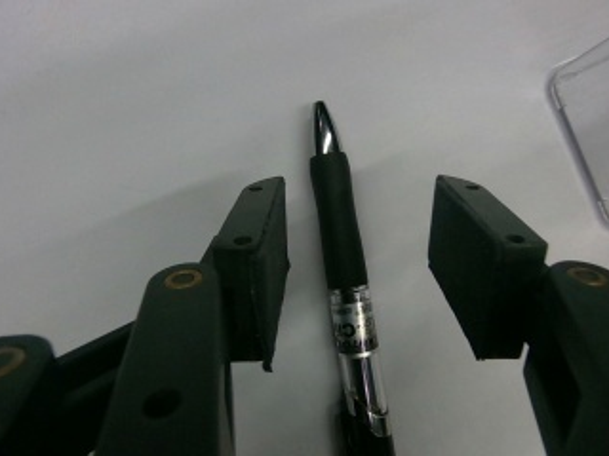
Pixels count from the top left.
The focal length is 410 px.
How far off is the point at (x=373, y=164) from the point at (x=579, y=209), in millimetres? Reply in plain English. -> Close to 74 millimetres.
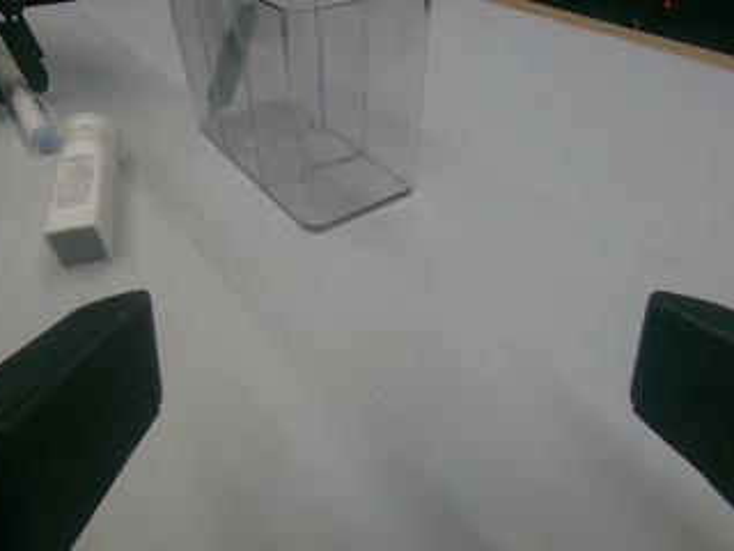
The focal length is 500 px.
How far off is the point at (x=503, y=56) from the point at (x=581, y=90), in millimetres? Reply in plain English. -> Close to 69 millimetres.
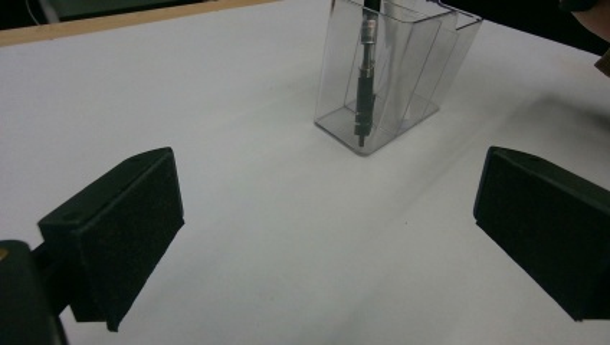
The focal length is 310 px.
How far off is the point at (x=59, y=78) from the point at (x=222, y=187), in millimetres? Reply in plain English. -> Close to 209 millimetres.
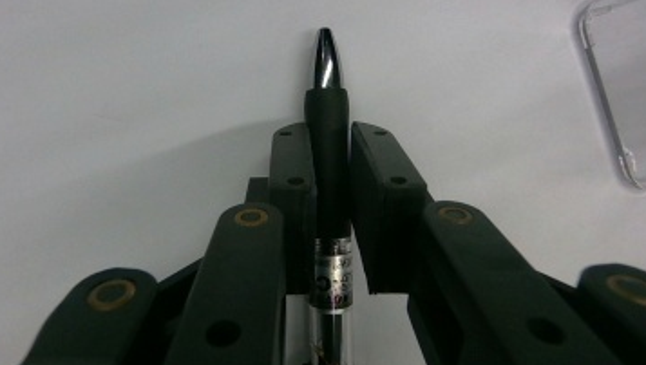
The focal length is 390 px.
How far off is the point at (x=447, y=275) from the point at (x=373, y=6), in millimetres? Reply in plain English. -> Close to 82 millimetres.
